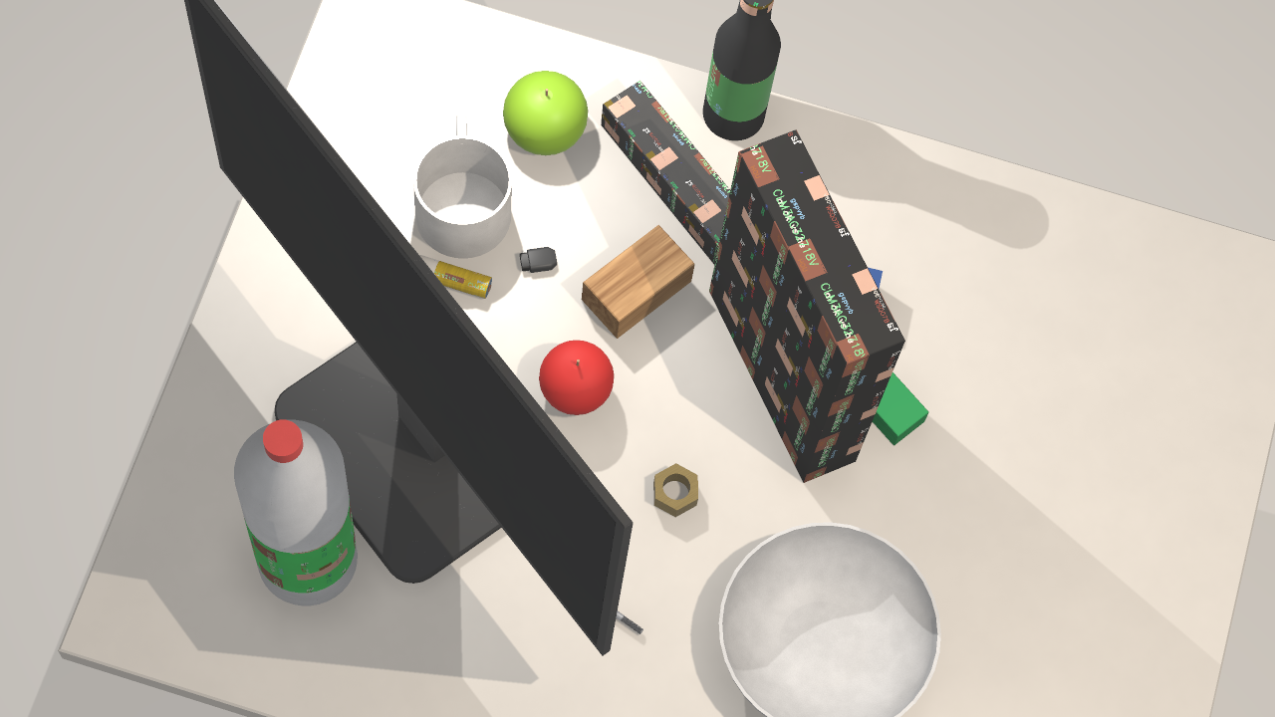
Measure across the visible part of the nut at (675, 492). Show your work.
Actual span ≈ 4.8 cm
Opposite edges: (675, 463), (675, 516)
Span in pixels = 516 − 463 = 53 px
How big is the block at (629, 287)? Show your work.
Actual span ≈ 9.9 cm
Opposite edges: (595, 314), (680, 248)
Span in pixels = √((680 − 595)² + (314 − 248)²) = 108 px
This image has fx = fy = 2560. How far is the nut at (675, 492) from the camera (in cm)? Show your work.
Distance from the camera = focal length × actual span ÷ span in pixels = 2560 × 4.8 ÷ 53 = 231.8 cm
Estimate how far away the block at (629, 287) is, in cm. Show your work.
Distance from the camera = focal length × actual span ÷ span in pixels = 2560 × 9.9 ÷ 108 = 234.7 cm
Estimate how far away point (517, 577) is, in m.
2.265
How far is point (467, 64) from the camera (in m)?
2.451
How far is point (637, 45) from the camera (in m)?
3.253
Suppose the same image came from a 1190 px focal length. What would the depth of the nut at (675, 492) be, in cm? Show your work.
Distance from the camera = focal length × actual span ÷ span in pixels = 1190 × 4.8 ÷ 53 = 107.8 cm
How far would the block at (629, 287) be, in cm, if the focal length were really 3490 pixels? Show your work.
Distance from the camera = focal length × actual span ÷ span in pixels = 3490 × 9.9 ÷ 108 = 319.9 cm
